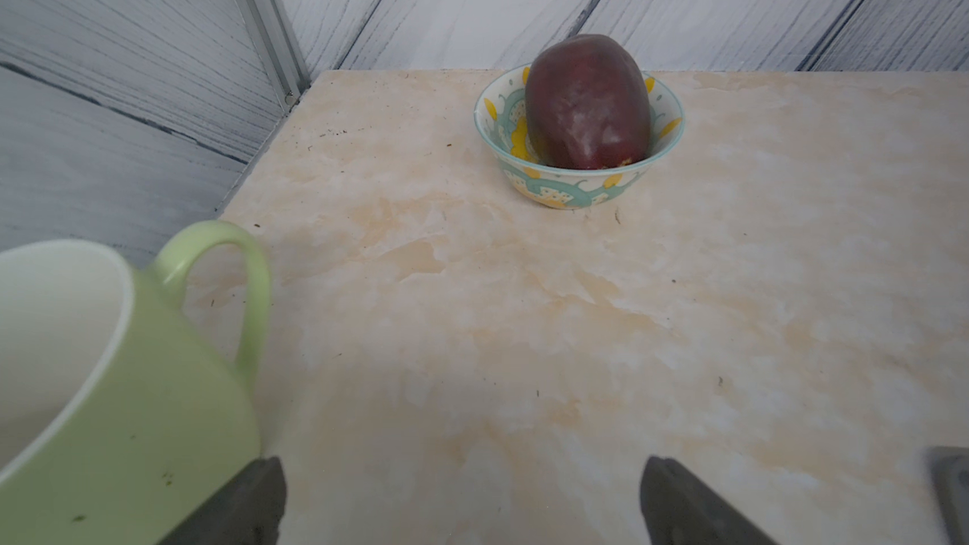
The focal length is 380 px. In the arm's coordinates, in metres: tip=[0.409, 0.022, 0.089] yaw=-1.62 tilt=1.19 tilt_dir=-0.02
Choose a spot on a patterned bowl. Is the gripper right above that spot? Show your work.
Patterned bowl: pixel (565, 189)
Spot straight below the gripper: (458, 514)
Gap right in the picture: about 0.063 m
Gap up in the picture: about 0.137 m
Picture right, in the arm's axes = (cos(yaw), sin(yaw)) = (cos(-1.62), sin(-1.62)) = (-0.049, -0.999)
Picture up, in the arm's axes = (-sin(yaw), cos(yaw)) = (0.999, -0.049)
Move = gap right * picture right + gap up * picture up = 0.063 * (-0.049, -0.999) + 0.137 * (0.999, -0.049) = (0.134, -0.070) m
New position = tip + move = (0.409, 0.022) + (0.134, -0.070) = (0.543, -0.048) m
Distance to move = sqrt(0.134^2 + (-0.070)^2) = 0.151 m
Lined up (within 0.02 m)? 0.151 >= 0.02, so no
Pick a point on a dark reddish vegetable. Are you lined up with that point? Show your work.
Dark reddish vegetable: pixel (587, 106)
Spot straight below the gripper: (458, 514)
Gap right in the picture: about 0.073 m
Gap up in the picture: about 0.159 m
Picture right, in the arm's axes = (cos(yaw), sin(yaw)) = (cos(-1.62), sin(-1.62)) = (-0.049, -0.999)
Picture up, in the arm's axes = (-sin(yaw), cos(yaw)) = (0.999, -0.049)
Move = gap right * picture right + gap up * picture up = 0.073 * (-0.049, -0.999) + 0.159 * (0.999, -0.049) = (0.155, -0.081) m
New position = tip + move = (0.409, 0.022) + (0.155, -0.081) = (0.564, -0.059) m
Distance to move = sqrt(0.155^2 + (-0.081)^2) = 0.175 m
Lined up (within 0.02 m)? 0.175 >= 0.02, so no
